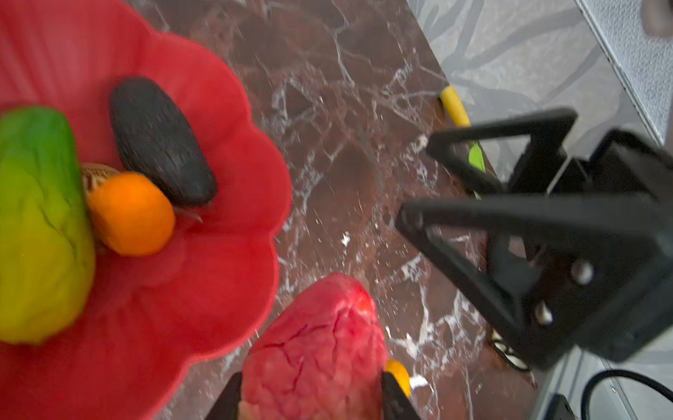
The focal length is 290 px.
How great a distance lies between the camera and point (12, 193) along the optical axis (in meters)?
0.131

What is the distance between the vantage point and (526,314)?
4.68 inches

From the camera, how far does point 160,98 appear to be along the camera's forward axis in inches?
7.49

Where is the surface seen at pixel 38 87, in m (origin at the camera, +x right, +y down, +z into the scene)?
(-0.193, -0.074, 0.175)

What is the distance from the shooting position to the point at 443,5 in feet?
2.002

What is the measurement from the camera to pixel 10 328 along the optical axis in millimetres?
122

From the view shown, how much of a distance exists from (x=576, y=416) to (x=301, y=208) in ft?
1.696

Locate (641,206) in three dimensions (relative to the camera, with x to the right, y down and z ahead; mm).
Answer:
(95, -1, 98)

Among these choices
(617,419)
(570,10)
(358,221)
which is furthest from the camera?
(617,419)

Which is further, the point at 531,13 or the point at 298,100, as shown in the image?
the point at 531,13

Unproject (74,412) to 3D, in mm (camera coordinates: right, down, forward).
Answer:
(-124, 90, 122)

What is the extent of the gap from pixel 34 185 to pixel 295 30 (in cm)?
32.7

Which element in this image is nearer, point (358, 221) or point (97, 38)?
point (97, 38)

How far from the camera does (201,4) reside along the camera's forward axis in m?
0.300

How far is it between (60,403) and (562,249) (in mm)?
224

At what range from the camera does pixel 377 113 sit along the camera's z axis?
41.7cm

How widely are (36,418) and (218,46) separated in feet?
0.997

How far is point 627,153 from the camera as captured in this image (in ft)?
0.436

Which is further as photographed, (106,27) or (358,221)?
(358,221)

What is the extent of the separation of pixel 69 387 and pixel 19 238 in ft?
0.240

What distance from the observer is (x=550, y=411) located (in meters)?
0.411

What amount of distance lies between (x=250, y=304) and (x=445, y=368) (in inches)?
10.17

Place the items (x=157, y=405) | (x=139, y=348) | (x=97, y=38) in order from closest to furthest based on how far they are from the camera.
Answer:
1. (x=157, y=405)
2. (x=139, y=348)
3. (x=97, y=38)
